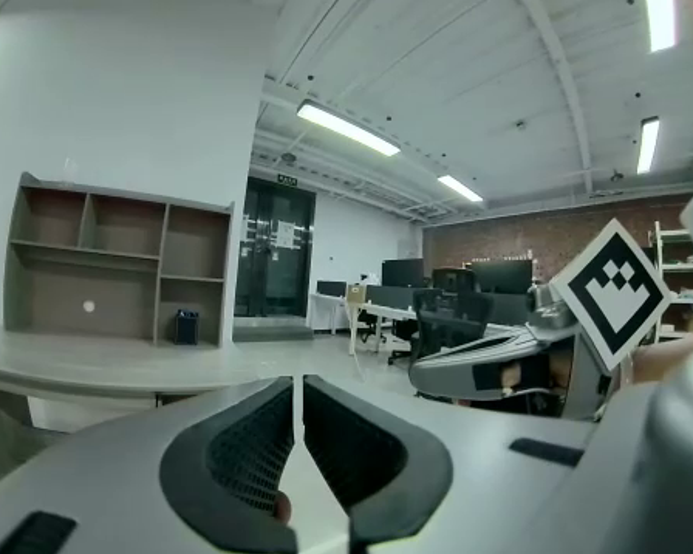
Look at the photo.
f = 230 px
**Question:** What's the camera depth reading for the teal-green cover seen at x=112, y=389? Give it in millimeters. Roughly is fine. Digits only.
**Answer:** no teal-green cover visible

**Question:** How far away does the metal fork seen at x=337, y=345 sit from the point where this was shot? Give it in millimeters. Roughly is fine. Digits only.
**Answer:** metal fork not visible

